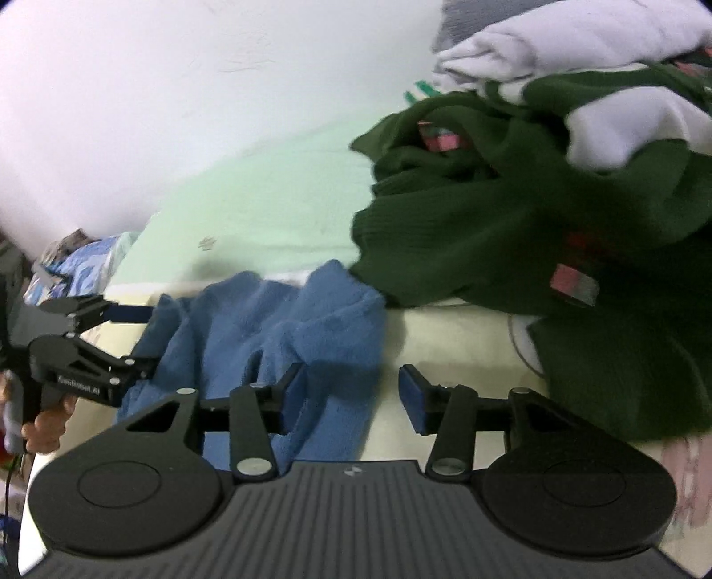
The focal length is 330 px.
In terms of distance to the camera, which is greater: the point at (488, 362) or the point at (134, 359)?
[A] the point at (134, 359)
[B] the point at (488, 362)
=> [A] the point at (134, 359)
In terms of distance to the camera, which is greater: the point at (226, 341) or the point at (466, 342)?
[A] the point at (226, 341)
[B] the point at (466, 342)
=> [A] the point at (226, 341)
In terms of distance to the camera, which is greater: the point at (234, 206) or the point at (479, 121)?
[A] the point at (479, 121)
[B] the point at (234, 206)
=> [B] the point at (234, 206)
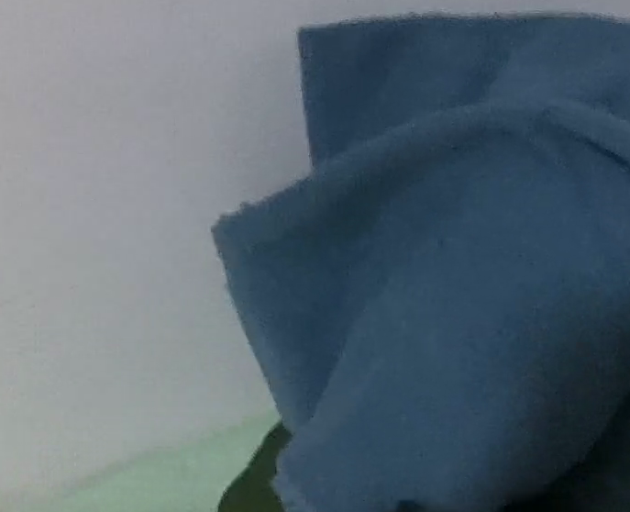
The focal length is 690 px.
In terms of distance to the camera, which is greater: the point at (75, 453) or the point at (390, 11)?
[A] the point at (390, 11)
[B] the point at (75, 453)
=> [B] the point at (75, 453)
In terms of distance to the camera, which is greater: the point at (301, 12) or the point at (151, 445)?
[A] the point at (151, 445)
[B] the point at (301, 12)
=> [A] the point at (151, 445)
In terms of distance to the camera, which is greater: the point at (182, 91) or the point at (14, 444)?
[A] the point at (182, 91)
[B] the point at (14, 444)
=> [B] the point at (14, 444)
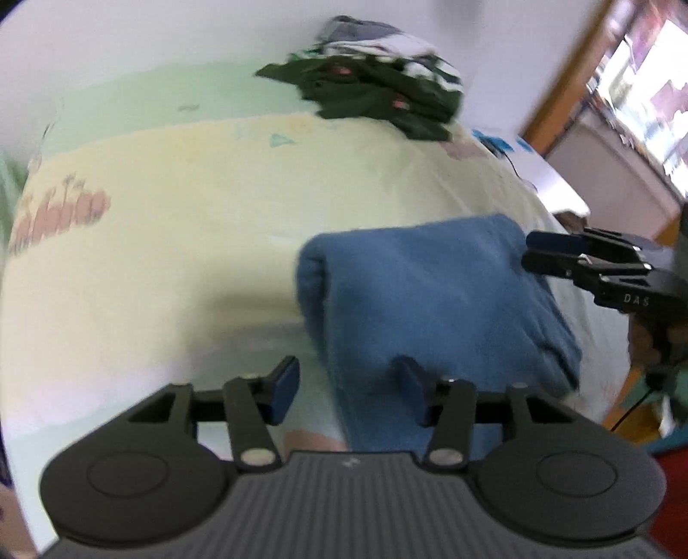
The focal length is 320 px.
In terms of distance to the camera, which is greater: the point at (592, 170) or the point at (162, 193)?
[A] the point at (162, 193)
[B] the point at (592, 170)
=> [B] the point at (592, 170)
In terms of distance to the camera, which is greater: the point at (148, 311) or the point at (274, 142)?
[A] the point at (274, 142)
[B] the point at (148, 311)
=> [A] the point at (274, 142)
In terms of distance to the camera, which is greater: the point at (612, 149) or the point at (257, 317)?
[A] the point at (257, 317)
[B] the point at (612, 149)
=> [B] the point at (612, 149)
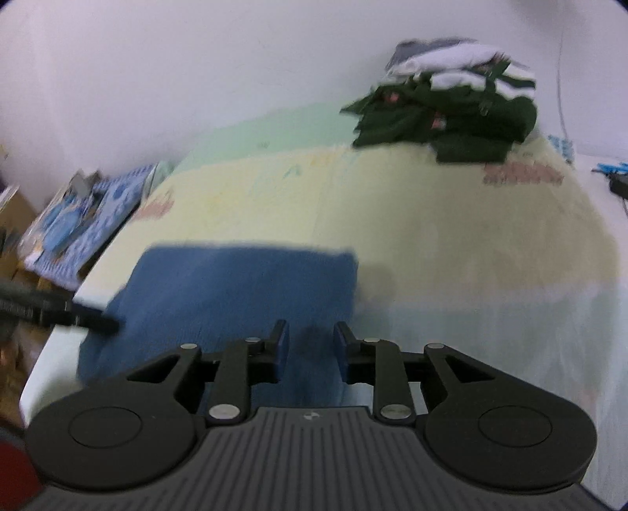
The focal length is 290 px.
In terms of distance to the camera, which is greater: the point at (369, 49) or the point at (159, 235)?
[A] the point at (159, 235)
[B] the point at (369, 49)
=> [B] the point at (369, 49)
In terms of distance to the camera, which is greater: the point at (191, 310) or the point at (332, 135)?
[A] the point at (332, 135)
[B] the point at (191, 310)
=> [A] the point at (332, 135)
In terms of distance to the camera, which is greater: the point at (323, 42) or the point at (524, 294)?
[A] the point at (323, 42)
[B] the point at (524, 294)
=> [A] the point at (323, 42)
